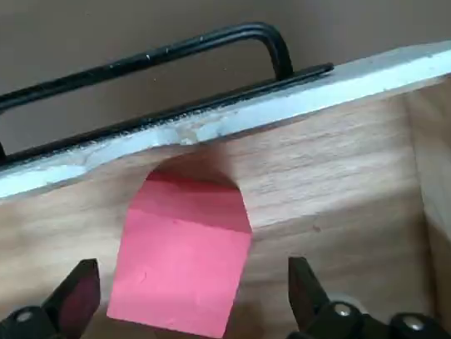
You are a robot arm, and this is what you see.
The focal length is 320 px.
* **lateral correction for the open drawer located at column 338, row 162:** right
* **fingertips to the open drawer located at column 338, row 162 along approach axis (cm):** 5.7
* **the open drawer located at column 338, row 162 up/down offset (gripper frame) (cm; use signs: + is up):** 3.8
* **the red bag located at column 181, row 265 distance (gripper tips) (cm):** 1.0
